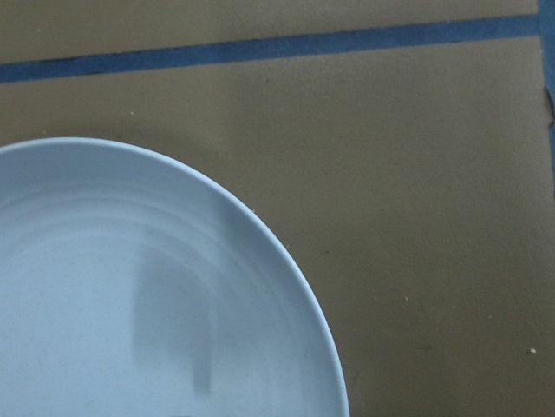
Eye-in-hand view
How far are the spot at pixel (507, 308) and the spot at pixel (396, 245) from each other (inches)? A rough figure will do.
Roughly 2 inches.
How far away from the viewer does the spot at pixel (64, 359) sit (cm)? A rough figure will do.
Roughly 18 centimetres.
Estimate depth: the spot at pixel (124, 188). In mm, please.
Roughly 175 millimetres.
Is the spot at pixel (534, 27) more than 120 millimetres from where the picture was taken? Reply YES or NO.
YES.
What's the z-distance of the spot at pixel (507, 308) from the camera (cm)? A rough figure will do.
Roughly 17 centimetres.
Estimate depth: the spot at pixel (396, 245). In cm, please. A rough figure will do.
Roughly 18 centimetres.
